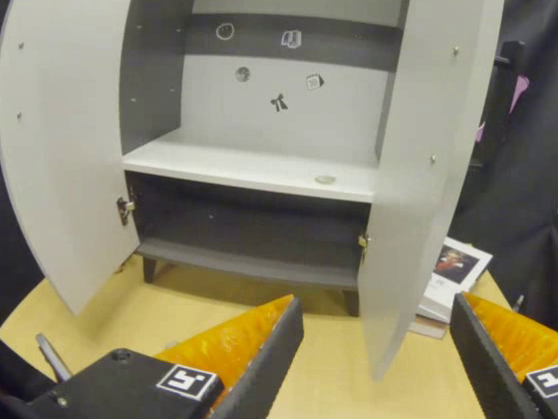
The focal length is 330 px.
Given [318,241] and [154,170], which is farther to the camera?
[318,241]

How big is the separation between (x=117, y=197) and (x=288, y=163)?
35.2 cm

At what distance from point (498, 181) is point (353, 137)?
2.125 feet

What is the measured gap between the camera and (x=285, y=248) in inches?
30.16

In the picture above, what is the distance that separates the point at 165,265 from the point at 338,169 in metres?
0.560

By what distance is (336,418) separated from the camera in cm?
46.5

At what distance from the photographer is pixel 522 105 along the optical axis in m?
0.768

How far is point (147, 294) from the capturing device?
74.7 centimetres

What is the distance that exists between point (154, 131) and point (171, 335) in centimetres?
50.6

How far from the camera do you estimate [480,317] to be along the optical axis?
0.108 metres

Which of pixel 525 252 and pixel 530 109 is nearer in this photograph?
pixel 530 109

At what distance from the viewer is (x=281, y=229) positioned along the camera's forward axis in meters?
0.818

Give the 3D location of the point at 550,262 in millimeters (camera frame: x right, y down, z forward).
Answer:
(1049, 287, 916)

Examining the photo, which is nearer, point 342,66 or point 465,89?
point 465,89

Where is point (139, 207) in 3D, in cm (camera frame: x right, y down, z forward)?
(-31.0, 0.2, 65.7)

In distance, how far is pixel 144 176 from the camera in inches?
25.72

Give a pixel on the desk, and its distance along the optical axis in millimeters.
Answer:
(328,409), 485 millimeters

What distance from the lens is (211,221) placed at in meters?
0.815
